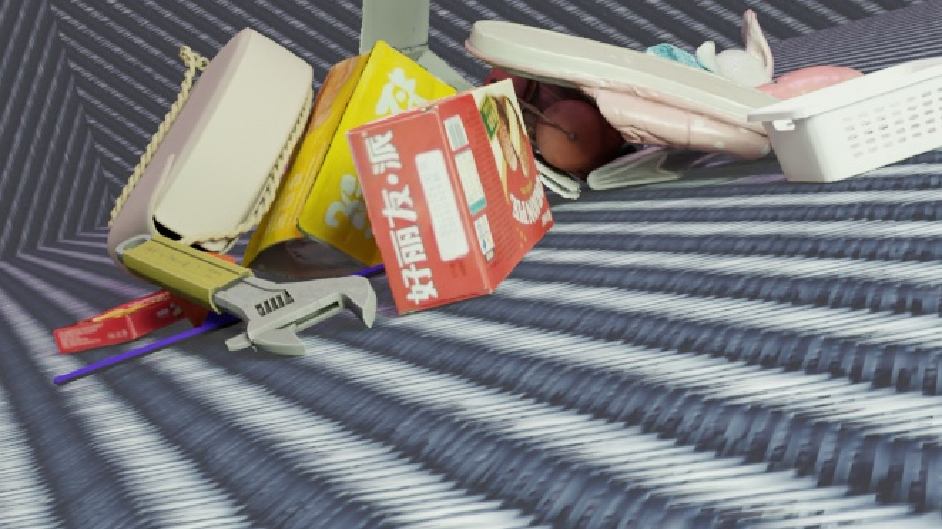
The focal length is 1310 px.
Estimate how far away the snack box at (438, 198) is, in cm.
84.7
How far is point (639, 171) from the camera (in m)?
1.06
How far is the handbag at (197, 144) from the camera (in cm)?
107.0
